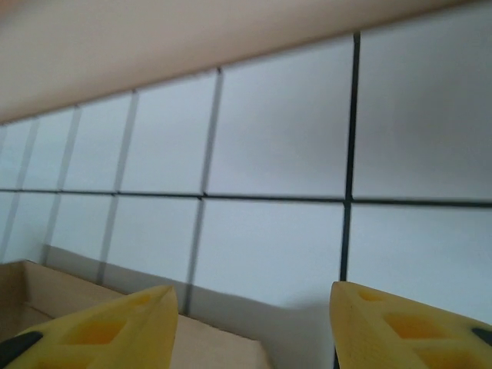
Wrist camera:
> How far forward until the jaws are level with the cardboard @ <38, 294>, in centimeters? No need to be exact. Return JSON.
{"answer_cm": 14}
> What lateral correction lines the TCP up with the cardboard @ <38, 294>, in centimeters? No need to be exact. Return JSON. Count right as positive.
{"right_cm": -20}
